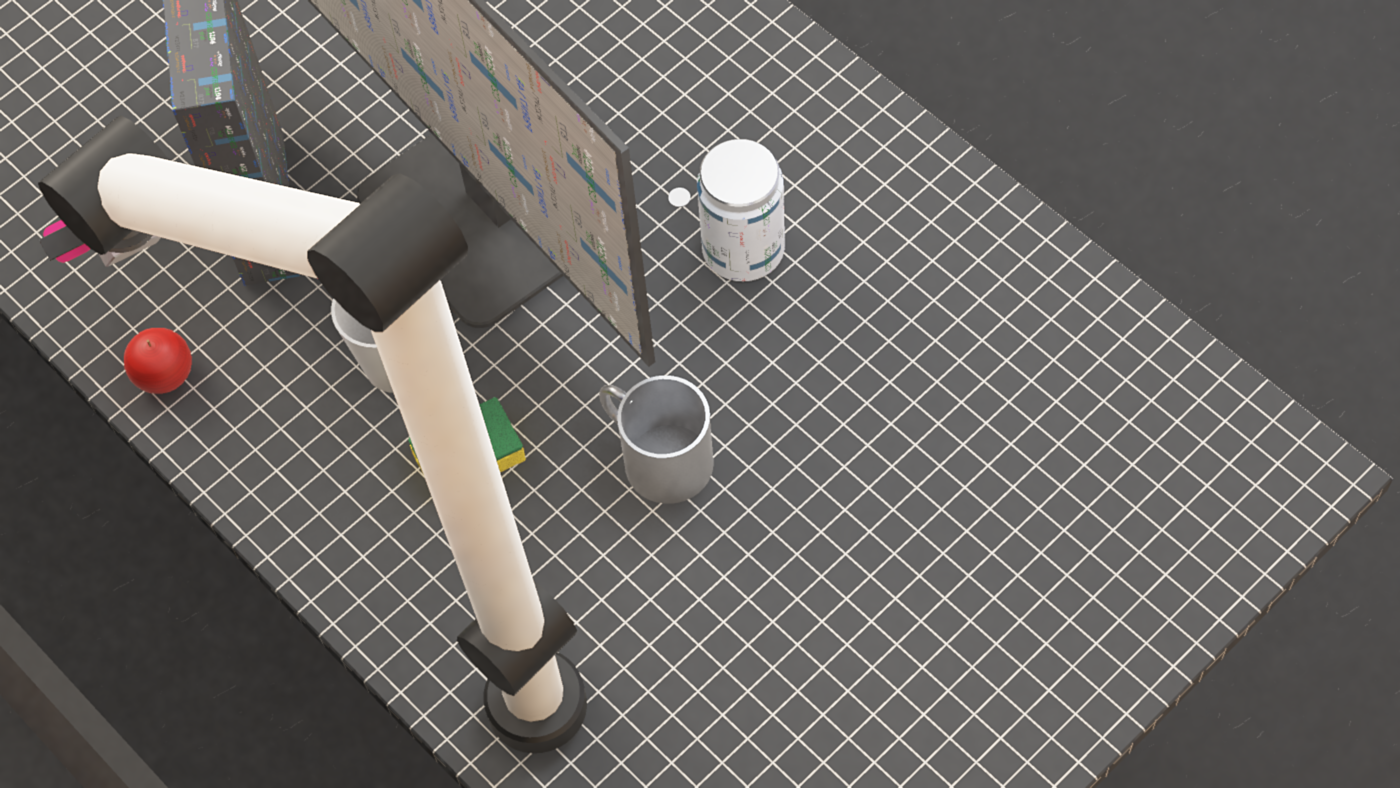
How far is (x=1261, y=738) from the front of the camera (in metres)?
2.97

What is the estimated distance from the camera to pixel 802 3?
3510 mm

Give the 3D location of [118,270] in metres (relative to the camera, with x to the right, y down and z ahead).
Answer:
(-0.585, -0.124, 2.472)

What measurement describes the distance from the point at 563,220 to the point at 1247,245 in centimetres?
137.4

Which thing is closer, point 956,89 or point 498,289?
point 498,289

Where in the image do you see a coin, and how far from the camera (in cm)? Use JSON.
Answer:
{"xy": [679, 197], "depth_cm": 248.1}

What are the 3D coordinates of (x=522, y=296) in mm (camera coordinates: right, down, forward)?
(-175, -96, 2425)

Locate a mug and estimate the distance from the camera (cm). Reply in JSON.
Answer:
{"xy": [663, 437], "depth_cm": 235.2}

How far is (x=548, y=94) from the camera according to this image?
202.8cm

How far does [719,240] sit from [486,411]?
27.8 cm

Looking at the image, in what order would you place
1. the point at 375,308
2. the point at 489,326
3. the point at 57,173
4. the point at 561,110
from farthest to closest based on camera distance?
the point at 489,326 → the point at 561,110 → the point at 57,173 → the point at 375,308

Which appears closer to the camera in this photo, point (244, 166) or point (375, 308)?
point (375, 308)

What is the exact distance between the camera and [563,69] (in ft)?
8.41

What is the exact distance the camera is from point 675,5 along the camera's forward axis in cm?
259.6

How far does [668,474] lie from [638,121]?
0.44 metres

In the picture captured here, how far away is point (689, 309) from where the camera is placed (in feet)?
7.95

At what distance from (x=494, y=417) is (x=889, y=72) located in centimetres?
129.1

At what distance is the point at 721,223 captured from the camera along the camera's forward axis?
2340 mm

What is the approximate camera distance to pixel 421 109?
7.839ft
